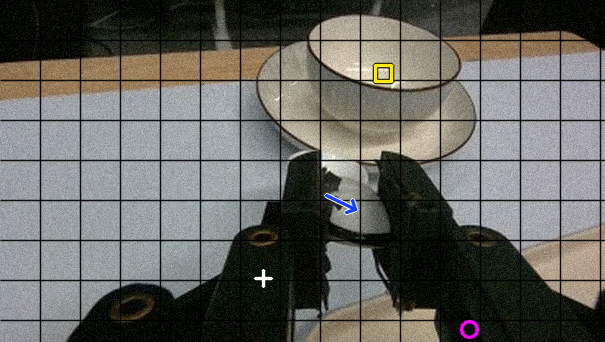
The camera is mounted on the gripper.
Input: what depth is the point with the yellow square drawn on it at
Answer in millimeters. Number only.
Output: 309
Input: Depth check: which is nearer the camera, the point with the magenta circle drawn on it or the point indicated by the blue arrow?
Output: point with the magenta circle drawn on it
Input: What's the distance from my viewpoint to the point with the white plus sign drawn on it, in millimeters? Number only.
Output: 62
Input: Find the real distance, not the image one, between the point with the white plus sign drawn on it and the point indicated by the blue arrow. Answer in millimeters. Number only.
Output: 41
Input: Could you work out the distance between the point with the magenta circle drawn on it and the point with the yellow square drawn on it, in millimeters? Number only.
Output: 271
